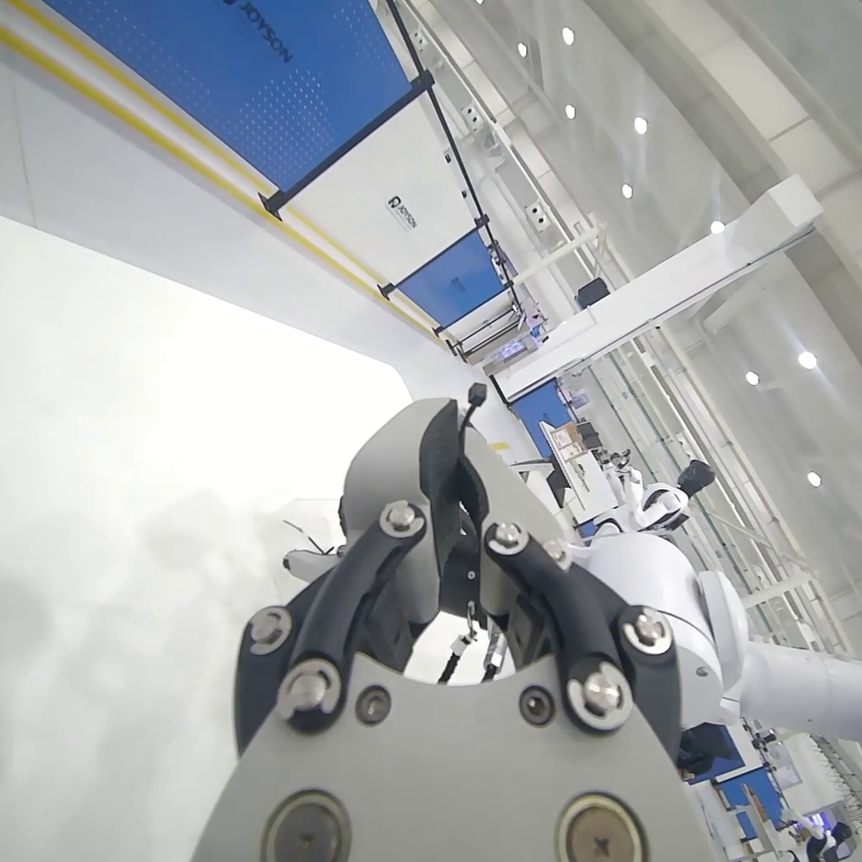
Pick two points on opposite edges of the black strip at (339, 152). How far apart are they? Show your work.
Actual span: about 116.4 cm
Opposite edges: (266, 208), (432, 81)
Span in pixels = sqrt((432 - 266)^2 + (208 - 81)^2) = 209 px
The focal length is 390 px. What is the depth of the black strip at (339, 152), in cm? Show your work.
Distance from the camera = focal length * actual span / span in pixels = 390 * 116.4 / 209 = 217.2 cm
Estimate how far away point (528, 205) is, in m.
5.01
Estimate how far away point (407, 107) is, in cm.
212.3
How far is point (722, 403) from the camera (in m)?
5.07
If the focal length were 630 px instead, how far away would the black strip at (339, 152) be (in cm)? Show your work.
Distance from the camera = focal length * actual span / span in pixels = 630 * 116.4 / 209 = 350.9 cm
